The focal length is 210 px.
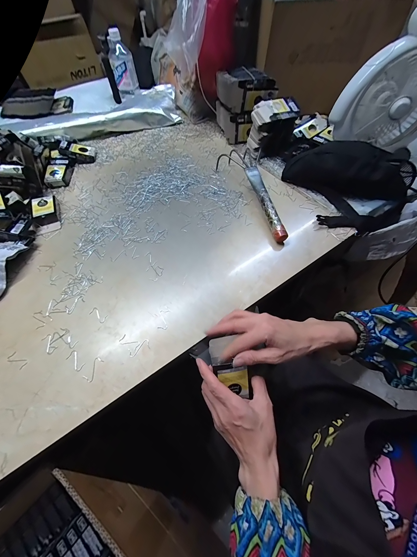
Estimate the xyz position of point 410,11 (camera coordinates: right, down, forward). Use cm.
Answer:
(52.9, -70.0, 55.0)

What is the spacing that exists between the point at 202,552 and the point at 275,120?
977 millimetres

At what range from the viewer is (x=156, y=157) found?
2.074ft

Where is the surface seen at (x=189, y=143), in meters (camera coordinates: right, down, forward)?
(-0.060, -0.433, 0.672)

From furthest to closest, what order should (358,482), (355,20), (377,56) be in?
(355,20) > (377,56) > (358,482)

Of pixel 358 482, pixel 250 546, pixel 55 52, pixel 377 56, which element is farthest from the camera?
pixel 55 52

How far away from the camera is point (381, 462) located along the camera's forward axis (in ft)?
0.78

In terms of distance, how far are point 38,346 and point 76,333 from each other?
62mm

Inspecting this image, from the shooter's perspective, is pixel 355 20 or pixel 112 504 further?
pixel 355 20

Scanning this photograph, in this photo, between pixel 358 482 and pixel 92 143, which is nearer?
pixel 358 482

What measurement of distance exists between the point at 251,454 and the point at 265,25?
0.96 meters

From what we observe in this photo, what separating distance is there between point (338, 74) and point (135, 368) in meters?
0.92

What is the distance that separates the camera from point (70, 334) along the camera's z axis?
1.189ft

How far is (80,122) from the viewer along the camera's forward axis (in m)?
0.64

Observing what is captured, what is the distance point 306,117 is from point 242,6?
0.31 metres

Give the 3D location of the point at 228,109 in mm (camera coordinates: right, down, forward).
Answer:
(57, -484, 603)

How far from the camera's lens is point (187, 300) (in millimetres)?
390

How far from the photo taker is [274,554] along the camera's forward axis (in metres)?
0.22

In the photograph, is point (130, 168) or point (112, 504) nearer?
point (112, 504)

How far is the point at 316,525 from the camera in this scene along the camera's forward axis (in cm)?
23.0

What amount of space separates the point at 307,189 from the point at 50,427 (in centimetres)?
68.8

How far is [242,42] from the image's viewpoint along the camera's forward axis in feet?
1.85

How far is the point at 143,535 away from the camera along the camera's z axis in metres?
0.32
